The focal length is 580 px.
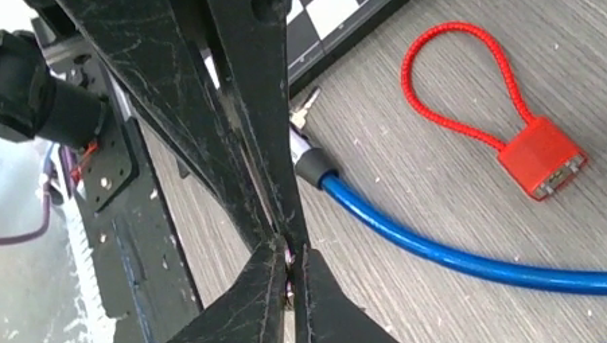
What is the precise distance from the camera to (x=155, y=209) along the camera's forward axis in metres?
0.517

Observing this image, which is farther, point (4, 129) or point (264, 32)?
point (4, 129)

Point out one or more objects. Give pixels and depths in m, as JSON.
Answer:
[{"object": "red padlock", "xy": [540, 160], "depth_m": 0.298}]

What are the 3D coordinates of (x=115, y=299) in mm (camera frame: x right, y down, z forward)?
(-168, 114, 514)

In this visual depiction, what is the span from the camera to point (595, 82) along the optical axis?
312 mm

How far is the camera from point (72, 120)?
571 mm

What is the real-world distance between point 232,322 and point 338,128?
0.329 m

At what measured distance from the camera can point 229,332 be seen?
8.7cm

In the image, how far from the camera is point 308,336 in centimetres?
8.7

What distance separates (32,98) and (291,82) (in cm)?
25.6

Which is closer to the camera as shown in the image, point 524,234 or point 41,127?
point 524,234

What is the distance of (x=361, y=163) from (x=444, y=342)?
13.0cm

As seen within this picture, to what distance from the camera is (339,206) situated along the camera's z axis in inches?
15.52

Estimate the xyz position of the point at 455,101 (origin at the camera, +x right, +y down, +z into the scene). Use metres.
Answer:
(0.094, -0.043, 0.361)

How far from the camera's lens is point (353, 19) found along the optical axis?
0.405 m

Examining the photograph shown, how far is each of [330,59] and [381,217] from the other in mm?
131

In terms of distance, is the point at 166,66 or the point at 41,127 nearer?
the point at 166,66

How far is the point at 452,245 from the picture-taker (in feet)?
1.104
